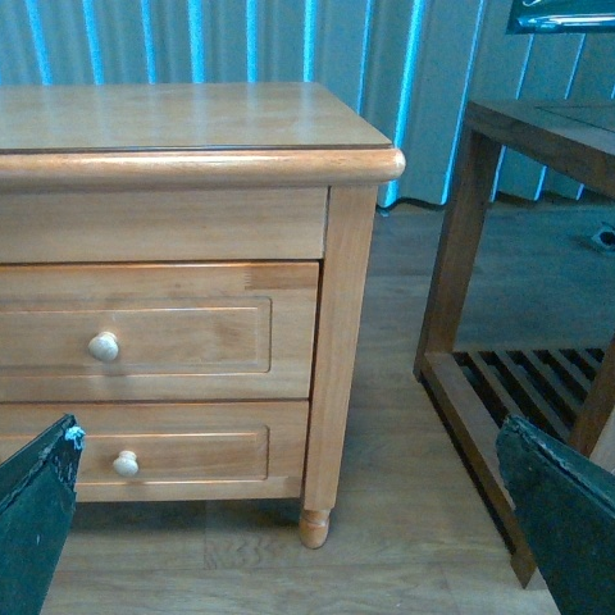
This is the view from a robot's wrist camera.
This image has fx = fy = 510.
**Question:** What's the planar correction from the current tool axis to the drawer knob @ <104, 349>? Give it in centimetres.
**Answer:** 12.3 to the left / 17.6 down

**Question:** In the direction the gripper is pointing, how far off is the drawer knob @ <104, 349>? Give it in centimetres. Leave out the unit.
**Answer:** 28.7

